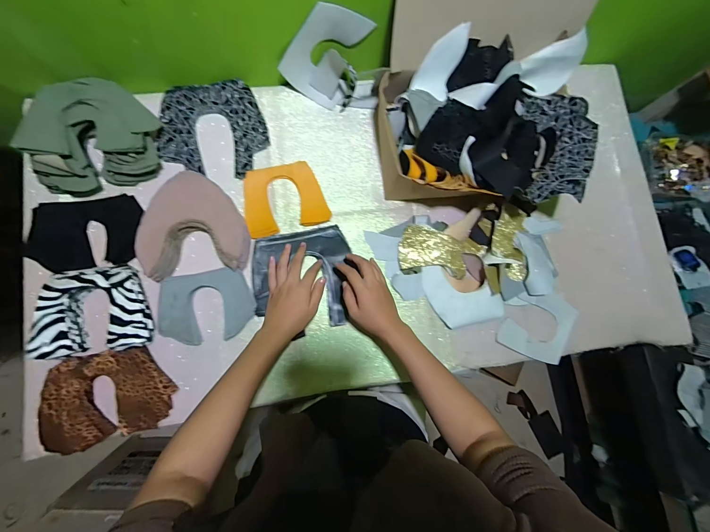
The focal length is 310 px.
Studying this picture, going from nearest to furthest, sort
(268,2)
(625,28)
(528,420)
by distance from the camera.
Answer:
(268,2), (625,28), (528,420)

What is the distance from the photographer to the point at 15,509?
1.042 metres

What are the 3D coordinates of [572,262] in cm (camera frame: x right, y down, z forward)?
(46.6, -0.8, 65.5)

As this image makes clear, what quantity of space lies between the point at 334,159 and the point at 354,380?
42.1cm

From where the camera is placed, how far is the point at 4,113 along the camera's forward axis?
0.547 meters

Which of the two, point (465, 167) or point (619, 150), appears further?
point (619, 150)

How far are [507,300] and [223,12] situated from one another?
693mm

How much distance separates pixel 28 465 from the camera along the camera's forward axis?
1.067m

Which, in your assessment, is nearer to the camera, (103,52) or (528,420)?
(103,52)

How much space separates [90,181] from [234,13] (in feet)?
1.201

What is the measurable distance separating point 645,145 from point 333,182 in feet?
2.516

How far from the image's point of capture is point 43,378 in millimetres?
476

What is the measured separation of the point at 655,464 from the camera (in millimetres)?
702

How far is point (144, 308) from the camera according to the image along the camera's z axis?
1.641ft

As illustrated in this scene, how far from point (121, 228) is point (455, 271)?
23.86 inches

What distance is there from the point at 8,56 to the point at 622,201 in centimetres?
112.2

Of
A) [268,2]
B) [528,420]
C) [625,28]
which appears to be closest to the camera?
[268,2]

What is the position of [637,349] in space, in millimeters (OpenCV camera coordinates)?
(669, 199, 726)

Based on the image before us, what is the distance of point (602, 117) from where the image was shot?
647 mm

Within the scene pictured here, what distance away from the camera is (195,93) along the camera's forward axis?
57.1cm

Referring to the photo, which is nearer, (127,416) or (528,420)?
(127,416)

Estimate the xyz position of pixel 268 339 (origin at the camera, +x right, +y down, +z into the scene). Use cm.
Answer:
(-12.1, 10.3, 43.0)

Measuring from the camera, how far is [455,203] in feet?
1.918
